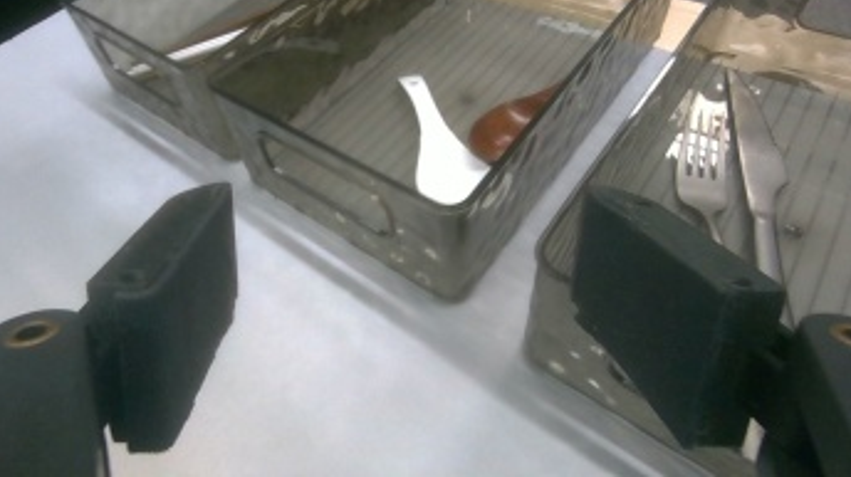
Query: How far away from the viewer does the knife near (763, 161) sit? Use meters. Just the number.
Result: 0.286
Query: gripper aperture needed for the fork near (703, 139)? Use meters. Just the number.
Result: 0.026
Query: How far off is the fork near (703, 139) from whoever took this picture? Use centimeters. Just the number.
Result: 30.1
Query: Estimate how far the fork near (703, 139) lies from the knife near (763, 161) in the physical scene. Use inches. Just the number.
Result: 1.2
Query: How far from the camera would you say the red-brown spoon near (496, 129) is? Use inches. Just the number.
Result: 11.8
